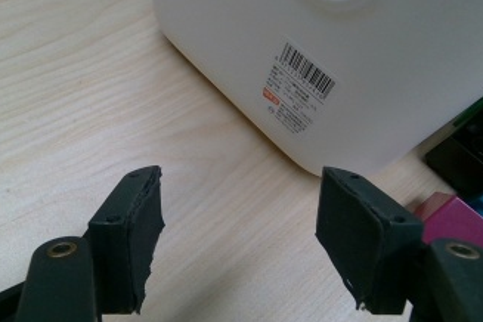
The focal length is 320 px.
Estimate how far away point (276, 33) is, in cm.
12.2
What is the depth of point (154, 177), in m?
0.094
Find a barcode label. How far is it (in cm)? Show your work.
Position in the image: (321, 83)
Edge pixels: (282, 50), (330, 90)
Apparent size = √((330 - 282)² + (90 - 50)²) = 62 px
Real size ≈ 2.4 cm
Depth = focal length × real size / apparent size = 320 × 2.4 / 62 = 12.4 cm
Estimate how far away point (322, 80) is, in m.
0.118
